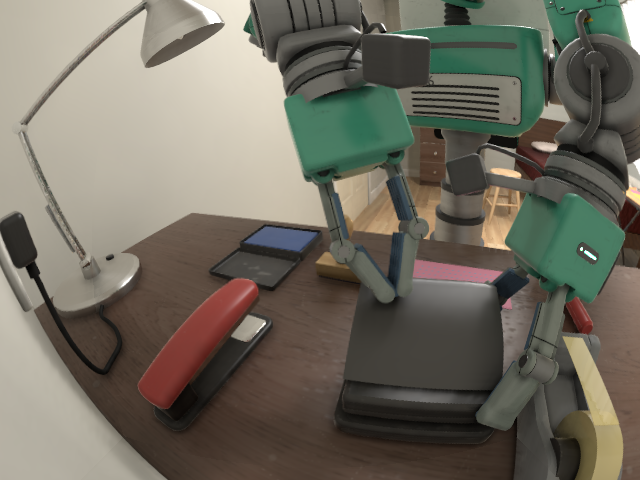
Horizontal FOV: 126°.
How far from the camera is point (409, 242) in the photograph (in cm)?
18.2

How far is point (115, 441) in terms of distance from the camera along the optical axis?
0.096m

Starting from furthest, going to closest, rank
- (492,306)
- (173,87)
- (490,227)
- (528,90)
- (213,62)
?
(490,227)
(213,62)
(173,87)
(528,90)
(492,306)

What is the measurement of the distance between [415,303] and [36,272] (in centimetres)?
29.6

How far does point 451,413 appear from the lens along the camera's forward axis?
0.146m

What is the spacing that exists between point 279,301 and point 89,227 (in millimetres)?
631

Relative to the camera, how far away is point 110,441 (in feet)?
0.263

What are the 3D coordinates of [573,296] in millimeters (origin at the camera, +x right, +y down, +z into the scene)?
(151, 34, 124)

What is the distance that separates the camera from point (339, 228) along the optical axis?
180 millimetres

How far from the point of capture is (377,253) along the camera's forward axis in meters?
0.398

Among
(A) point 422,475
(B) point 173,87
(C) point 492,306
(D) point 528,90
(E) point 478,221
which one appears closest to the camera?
(A) point 422,475

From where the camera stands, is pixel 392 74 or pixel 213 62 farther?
pixel 213 62

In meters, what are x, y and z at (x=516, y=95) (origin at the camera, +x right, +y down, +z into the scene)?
(0.387, -0.285, 0.431)

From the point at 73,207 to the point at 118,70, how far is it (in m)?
0.393

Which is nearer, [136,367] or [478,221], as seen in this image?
[136,367]

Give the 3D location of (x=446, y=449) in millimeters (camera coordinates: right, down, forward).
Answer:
(86, 142, 148)

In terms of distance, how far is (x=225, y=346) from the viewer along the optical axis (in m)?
0.249

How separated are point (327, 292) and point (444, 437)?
207mm

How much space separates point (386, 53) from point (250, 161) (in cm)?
115.4

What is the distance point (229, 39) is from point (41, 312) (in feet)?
3.591

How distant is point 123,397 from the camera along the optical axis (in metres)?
0.195

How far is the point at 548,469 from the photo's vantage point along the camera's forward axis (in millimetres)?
81

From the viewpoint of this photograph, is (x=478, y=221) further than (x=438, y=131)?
No
